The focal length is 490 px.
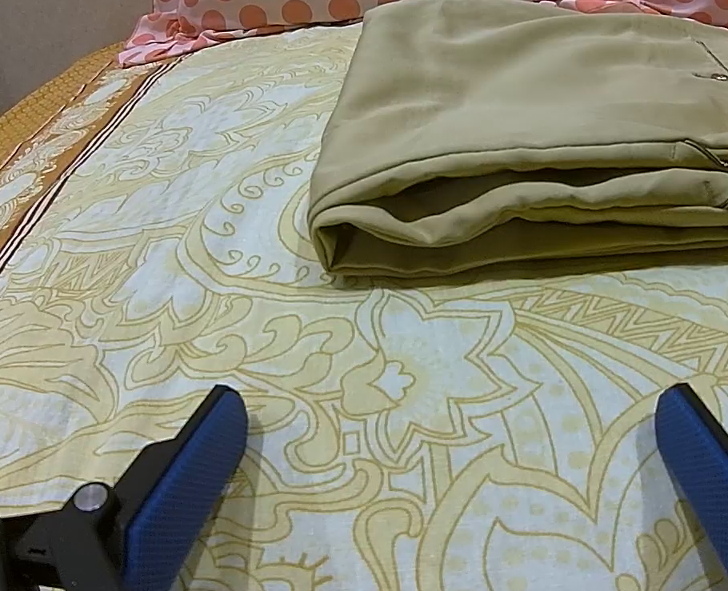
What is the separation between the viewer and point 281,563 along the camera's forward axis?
0.10m

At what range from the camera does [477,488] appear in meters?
0.10

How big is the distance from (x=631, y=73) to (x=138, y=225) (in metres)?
0.26

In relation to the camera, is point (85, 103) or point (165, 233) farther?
point (85, 103)

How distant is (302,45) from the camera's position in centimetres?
35.3

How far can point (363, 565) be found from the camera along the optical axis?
0.09 metres

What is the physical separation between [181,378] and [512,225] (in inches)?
4.32

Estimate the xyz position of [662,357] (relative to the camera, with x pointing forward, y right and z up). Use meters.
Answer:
(0.118, 0.082, -0.019)

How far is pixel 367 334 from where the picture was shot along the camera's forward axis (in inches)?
5.49

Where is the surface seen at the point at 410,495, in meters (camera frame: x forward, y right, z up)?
(0.105, 0.009, -0.045)

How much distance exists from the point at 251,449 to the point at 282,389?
0.02 meters

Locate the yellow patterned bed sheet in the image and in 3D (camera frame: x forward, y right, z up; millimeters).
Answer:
(296,361), at (135, -19, -18)

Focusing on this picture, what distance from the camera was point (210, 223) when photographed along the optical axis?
0.617 feet

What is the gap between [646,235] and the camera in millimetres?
140

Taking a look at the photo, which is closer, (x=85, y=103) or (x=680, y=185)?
(x=680, y=185)

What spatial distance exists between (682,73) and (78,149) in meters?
0.38

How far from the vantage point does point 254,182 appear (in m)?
0.21

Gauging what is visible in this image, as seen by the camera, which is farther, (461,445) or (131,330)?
(131,330)
